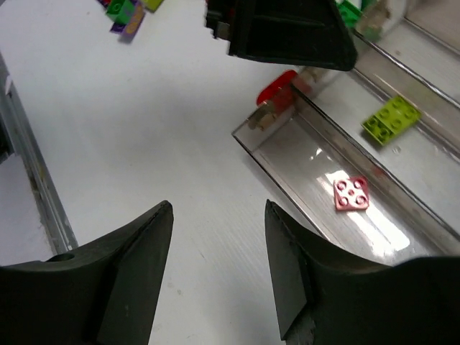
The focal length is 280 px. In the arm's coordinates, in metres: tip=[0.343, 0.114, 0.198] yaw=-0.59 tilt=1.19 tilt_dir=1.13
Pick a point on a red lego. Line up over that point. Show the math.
Red lego: pixel (351, 192)
Where the gripper would land: (278, 234)
Offset right in the picture: about 0.081 m
Offset up in the picture: about 0.040 m
Picture right, in the arm's axes = (cos(yaw), sin(yaw)) = (cos(-0.59), sin(-0.59)) = (0.831, -0.556)
Picture up, in the arm's axes = (-sin(yaw), cos(yaw)) = (0.556, 0.831)
Move = offset right * picture right + offset up * picture up = 0.081 * (0.831, -0.556) + 0.040 * (0.556, 0.831) = (0.090, -0.012) m
Goal = tip + move = (0.343, 0.114) + (0.090, -0.012) = (0.433, 0.102) m
Distance to move = sqrt(0.090^2 + (-0.012)^2) = 0.091 m
Lined up already (within 0.02 m)? 0.091 >= 0.02, so no
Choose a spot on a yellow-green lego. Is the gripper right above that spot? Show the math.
Yellow-green lego: pixel (392, 119)
Where the gripper would land: (278, 234)
Offset right in the picture: about 0.126 m
Offset up in the picture: about 0.111 m
Picture right, in the arm's axes = (cos(yaw), sin(yaw)) = (cos(-0.59), sin(-0.59)) = (0.831, -0.556)
Picture up, in the arm's axes = (-sin(yaw), cos(yaw)) = (0.556, 0.831)
Move = offset right * picture right + offset up * picture up = 0.126 * (0.831, -0.556) + 0.111 * (0.556, 0.831) = (0.166, 0.022) m
Goal = tip + move = (0.343, 0.114) + (0.166, 0.022) = (0.509, 0.136) m
Distance to move = sqrt(0.166^2 + 0.022^2) = 0.167 m
Lined up (within 0.02 m)? 0.167 >= 0.02, so no
